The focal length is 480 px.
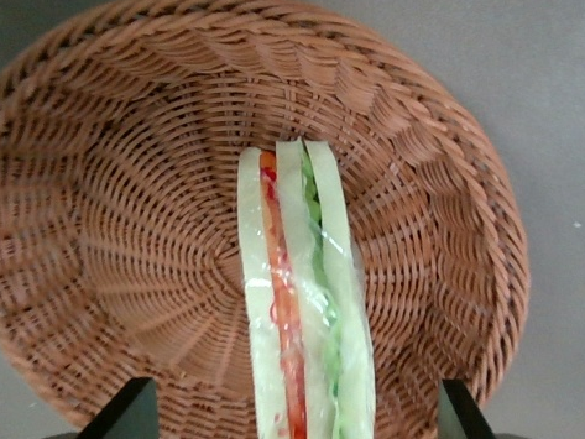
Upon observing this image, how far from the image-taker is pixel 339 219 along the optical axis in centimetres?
21.7

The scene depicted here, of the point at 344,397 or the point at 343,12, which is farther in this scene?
the point at 343,12

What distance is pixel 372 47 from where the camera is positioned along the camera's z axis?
0.619ft

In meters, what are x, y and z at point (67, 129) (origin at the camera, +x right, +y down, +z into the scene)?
(-0.114, -0.046, 0.257)

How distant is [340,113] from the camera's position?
9.54 inches

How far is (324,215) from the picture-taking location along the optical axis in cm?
21.7

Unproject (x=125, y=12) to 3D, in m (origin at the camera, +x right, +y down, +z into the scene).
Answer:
(-0.067, -0.083, 0.202)

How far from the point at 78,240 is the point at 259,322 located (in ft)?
0.510

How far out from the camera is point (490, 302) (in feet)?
0.747

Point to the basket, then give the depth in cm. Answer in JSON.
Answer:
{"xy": [85, 213], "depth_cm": 29.1}

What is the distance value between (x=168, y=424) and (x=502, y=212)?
25.1cm

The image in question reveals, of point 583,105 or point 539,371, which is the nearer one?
point 583,105

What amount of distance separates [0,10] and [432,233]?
256mm

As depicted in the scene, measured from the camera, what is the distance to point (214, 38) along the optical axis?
0.208 metres

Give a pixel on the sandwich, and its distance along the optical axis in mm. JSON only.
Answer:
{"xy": [302, 336], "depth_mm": 197}

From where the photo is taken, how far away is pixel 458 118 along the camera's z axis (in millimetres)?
191

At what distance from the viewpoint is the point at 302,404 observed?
0.190 m

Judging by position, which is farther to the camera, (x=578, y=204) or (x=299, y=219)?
(x=578, y=204)

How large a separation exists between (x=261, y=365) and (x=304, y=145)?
104mm
